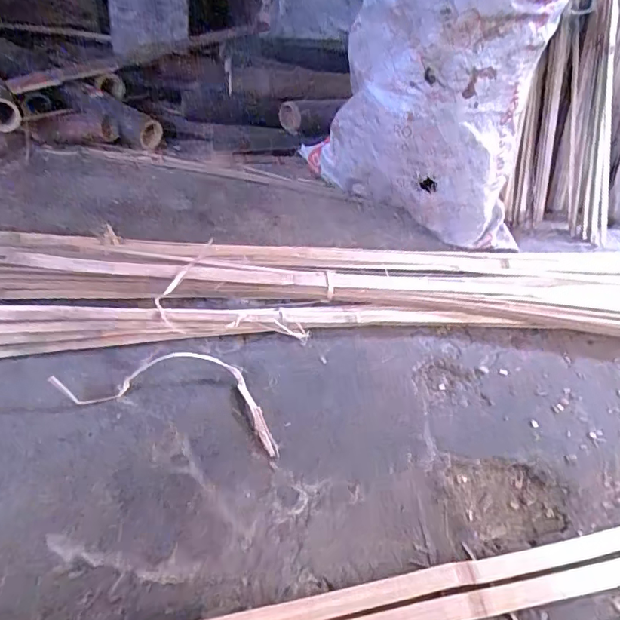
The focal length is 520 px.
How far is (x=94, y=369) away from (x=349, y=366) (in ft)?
1.25

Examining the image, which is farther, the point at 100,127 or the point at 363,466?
the point at 100,127

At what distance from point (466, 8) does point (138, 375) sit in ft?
2.47

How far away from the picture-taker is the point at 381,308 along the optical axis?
926 mm

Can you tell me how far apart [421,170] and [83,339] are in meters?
0.69

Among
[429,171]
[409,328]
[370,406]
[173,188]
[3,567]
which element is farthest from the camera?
[173,188]

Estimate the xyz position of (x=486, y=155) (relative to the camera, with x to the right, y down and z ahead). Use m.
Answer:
(0.334, -0.293, 0.987)

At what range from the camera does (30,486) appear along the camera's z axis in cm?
61.0

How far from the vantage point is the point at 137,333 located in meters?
0.80

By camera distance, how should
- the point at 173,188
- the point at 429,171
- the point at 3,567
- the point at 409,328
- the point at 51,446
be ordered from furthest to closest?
the point at 173,188 > the point at 429,171 > the point at 409,328 > the point at 51,446 > the point at 3,567

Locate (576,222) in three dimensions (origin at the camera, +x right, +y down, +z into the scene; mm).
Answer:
(629, -208, 1240)

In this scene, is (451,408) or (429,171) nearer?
(451,408)

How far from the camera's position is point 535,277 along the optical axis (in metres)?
1.02

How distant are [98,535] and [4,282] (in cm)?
46.8

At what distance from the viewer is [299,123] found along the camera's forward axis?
1274 mm

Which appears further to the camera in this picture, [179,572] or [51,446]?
[51,446]

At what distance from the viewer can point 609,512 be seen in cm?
70.5

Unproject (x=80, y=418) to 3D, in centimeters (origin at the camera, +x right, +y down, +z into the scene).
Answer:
(-30.5, 14.4, 68.4)

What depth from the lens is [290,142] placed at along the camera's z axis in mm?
1343

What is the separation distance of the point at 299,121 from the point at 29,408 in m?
0.91

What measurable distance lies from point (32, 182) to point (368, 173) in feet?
2.52

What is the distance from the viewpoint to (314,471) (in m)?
0.68

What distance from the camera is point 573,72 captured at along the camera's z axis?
3.857ft
